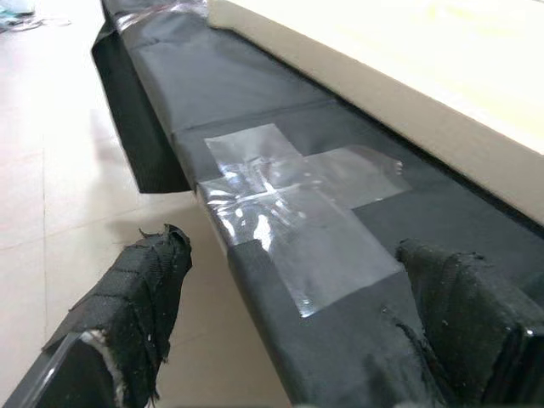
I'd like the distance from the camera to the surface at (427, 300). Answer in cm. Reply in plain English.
The surface at (427, 300) sits 8.9 cm from the camera.

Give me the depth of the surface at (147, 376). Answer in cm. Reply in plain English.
Relative to the camera, the surface at (147, 376) sits at a depth of 7.4 cm.

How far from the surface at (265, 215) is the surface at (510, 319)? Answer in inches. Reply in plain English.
The distance from the surface at (510, 319) to the surface at (265, 215) is 5.3 in.

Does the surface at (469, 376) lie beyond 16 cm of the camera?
no

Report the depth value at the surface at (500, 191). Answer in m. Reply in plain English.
From the viewpoint of this photo, the surface at (500, 191) is 0.193 m away.

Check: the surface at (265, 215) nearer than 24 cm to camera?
yes

